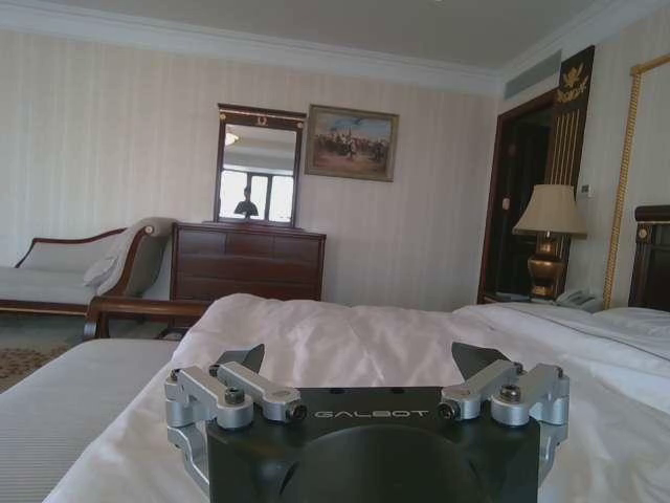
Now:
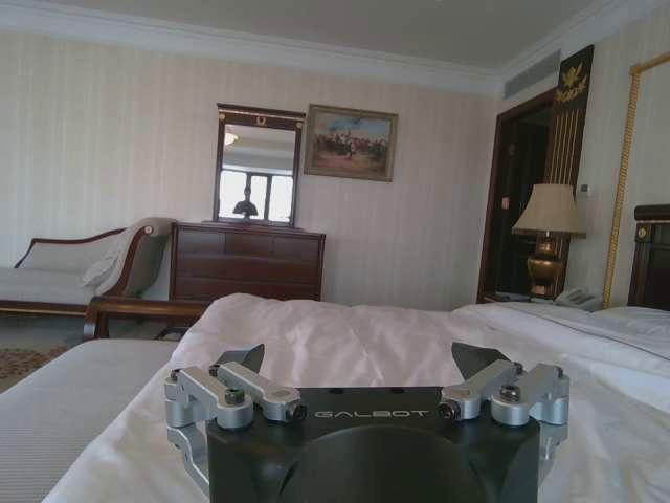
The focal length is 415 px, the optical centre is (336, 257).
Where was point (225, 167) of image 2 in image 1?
[226, 167]
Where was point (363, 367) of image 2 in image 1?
[364, 367]
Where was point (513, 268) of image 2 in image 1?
[513, 269]
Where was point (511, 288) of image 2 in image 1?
[511, 289]
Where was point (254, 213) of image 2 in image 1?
[255, 213]
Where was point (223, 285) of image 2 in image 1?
[223, 285]
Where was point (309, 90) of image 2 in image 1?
[309, 90]
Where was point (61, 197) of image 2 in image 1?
[61, 197]
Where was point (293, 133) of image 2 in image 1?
[294, 133]
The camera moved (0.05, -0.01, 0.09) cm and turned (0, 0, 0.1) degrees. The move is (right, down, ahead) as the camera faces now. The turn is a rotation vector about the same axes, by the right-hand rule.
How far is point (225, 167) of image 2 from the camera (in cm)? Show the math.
Same point in image 1: (226, 167)
Lens distortion: small
With the camera's turn undone = (226, 167) rotated by (0, 0, -0.1) degrees = (226, 167)
Parallax in x = 226 - 225 = 1 px, too small to triangulate
Estimated depth ≈ 352.6 cm
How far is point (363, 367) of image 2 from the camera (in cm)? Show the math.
Same point in image 1: (364, 367)
Lens distortion: small
With the camera's turn undone = (364, 367) rotated by (0, 0, -0.1) degrees = (364, 367)
Parallax in x = 364 - 363 = 1 px, too small to triangulate
Estimated depth ≈ 97.3 cm
